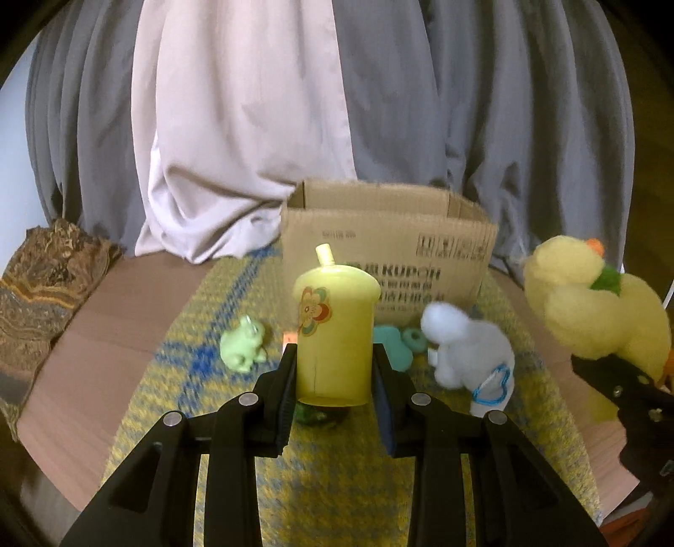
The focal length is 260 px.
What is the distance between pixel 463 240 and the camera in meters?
0.24

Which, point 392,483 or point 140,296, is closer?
point 392,483

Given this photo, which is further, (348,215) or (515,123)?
(515,123)

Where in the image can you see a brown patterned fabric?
[38, 303]

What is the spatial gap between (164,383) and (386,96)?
1.791 feet

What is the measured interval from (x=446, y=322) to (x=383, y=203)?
223 mm

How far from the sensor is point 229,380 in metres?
0.25

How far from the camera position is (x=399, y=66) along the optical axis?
1.025ft

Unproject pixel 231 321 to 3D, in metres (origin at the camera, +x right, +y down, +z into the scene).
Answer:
(-0.139, 0.049, 0.330)

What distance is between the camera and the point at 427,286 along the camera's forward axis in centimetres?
27.7

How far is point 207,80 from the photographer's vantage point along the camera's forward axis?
0.29m

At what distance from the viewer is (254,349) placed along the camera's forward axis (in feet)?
0.87

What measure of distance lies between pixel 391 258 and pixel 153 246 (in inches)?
21.49

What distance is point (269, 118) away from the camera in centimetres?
38.0

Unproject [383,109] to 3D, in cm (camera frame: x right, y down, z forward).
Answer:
(8.8, -31.8, 38.6)

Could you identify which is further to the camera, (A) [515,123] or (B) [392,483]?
(A) [515,123]

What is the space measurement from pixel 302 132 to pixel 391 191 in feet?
0.64

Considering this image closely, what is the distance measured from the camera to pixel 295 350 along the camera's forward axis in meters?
0.11
